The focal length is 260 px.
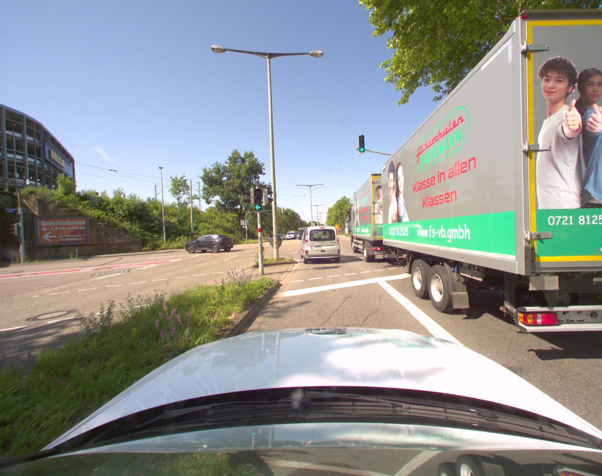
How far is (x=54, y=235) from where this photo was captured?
28.4 meters

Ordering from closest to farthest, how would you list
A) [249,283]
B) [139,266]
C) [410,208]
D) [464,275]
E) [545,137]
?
[545,137]
[464,275]
[410,208]
[249,283]
[139,266]

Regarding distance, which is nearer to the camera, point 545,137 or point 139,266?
point 545,137

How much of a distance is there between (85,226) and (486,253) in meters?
36.4

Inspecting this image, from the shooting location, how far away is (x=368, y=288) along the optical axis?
22.0 ft

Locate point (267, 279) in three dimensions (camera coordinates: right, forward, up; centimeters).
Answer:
(-85, 701, -110)

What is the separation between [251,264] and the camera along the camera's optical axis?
13.6m

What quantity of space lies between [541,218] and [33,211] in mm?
38536

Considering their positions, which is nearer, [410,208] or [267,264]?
[410,208]

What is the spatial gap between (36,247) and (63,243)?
2040 mm

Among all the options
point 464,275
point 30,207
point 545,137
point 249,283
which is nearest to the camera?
point 545,137

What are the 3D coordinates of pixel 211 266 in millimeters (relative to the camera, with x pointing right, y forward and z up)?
(-4572, 14000, -1441)

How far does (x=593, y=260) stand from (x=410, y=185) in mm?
3713

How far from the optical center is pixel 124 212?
33471 mm

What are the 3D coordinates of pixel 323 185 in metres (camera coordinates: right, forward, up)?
(4.44, 48.45, 9.86)

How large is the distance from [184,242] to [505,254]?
37184 millimetres

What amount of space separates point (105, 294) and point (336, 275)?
7.03 metres

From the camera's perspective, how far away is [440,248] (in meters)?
4.23

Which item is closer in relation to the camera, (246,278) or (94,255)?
(246,278)

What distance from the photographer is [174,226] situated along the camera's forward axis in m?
36.4

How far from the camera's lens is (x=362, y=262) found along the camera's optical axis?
12.0 metres

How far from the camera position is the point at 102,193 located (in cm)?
3646

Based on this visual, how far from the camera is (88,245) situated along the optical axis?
1176 inches
